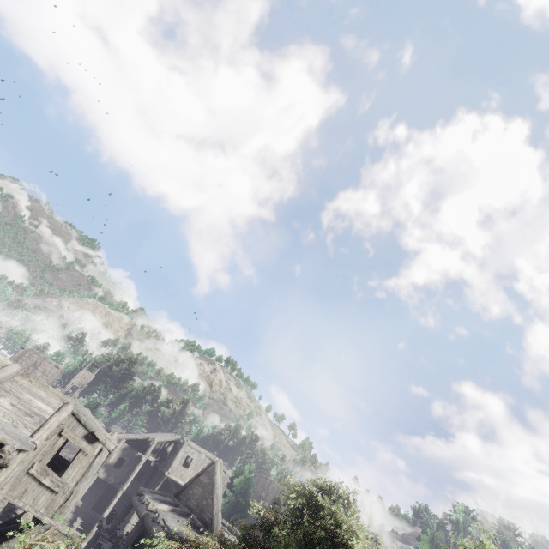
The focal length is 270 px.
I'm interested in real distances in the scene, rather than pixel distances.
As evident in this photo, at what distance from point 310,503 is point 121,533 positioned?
62.0 ft

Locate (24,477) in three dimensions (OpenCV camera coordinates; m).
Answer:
(-8.82, 7.16, 9.69)

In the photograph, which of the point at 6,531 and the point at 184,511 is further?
the point at 184,511

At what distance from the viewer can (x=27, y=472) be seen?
32.0 feet

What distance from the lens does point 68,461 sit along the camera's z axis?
531 inches

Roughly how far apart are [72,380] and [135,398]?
60.1 ft

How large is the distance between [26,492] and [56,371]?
1266 inches

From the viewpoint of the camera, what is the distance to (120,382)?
245 ft

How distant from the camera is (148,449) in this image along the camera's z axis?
1083 inches

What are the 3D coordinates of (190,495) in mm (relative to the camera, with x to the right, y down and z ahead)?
(-5704, 14912, 18531)

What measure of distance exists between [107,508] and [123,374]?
58834 millimetres

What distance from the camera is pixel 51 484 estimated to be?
32.5 feet

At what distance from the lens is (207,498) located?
1652 centimetres

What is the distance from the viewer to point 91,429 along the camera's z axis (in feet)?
36.2

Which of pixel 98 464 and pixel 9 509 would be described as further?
pixel 9 509

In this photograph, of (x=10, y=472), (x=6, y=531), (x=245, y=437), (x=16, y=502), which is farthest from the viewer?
(x=245, y=437)

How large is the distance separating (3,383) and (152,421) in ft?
225

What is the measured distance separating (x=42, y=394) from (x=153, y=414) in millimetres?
65972

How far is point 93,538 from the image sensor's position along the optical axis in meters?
19.0

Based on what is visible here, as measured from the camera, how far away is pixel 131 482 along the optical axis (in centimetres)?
2761

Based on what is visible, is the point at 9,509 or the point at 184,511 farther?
the point at 9,509

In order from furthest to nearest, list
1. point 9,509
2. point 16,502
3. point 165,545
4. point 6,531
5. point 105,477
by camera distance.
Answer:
point 105,477, point 9,509, point 6,531, point 16,502, point 165,545

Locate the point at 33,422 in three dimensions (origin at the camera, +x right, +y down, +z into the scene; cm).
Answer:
(-807, 494, 917)
